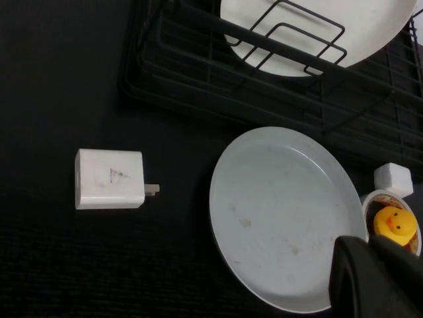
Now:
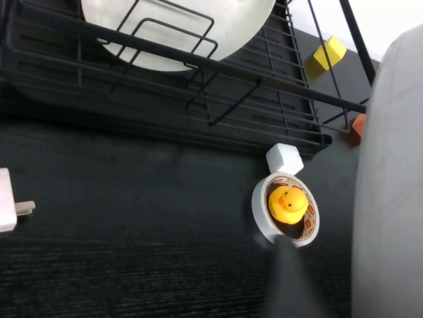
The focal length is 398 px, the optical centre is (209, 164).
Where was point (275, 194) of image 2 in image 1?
[382, 213]
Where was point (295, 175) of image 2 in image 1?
[403, 198]
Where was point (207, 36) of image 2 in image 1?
[335, 44]
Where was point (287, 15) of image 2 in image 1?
[410, 29]
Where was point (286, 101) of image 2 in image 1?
[402, 118]
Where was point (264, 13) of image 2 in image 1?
[398, 25]
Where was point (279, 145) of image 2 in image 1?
[391, 164]
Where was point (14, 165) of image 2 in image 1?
[143, 150]
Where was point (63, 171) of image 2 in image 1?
[182, 161]
